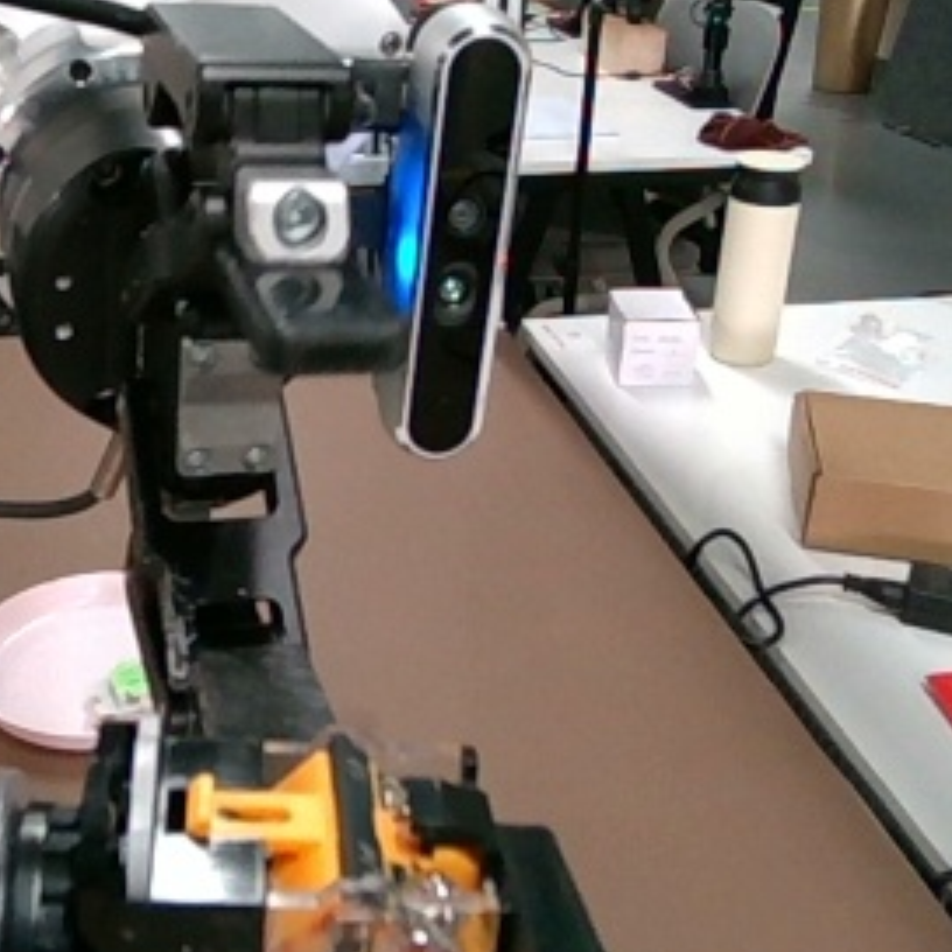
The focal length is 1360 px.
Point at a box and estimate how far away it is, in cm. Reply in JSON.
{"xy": [652, 320], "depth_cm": 133.4}
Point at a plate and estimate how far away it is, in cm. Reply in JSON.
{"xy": [47, 652], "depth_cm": 91.6}
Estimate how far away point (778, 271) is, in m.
1.327
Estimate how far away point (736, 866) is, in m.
0.748
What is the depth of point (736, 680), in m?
0.898
